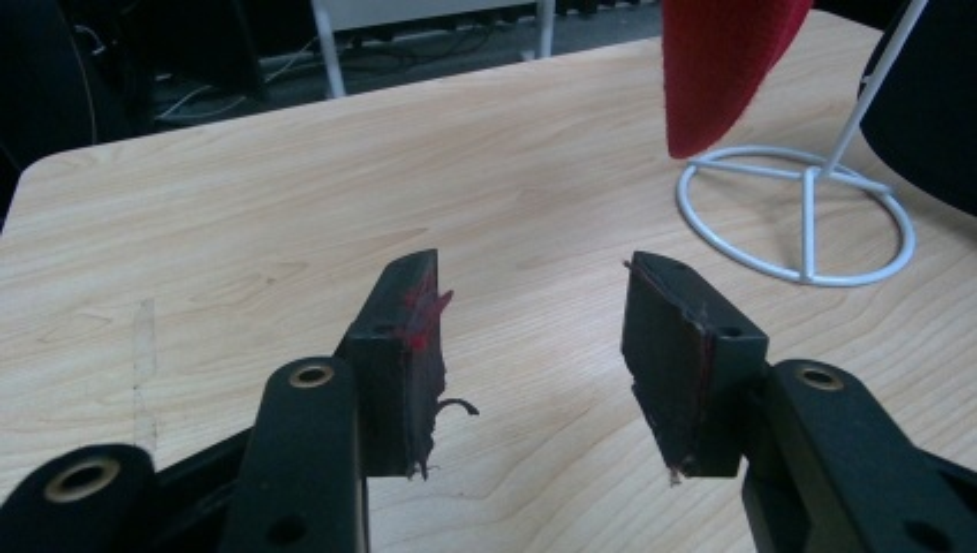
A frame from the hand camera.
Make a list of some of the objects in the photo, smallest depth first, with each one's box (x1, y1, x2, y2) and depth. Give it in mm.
- black object: [622, 251, 977, 553]; 65 mm
- black object: [0, 251, 456, 553]; 66 mm
- white wire stand: [677, 0, 929, 288]; 288 mm
- black object: [862, 0, 977, 214]; 307 mm
- white wire stand: [311, 0, 555, 99]; 1461 mm

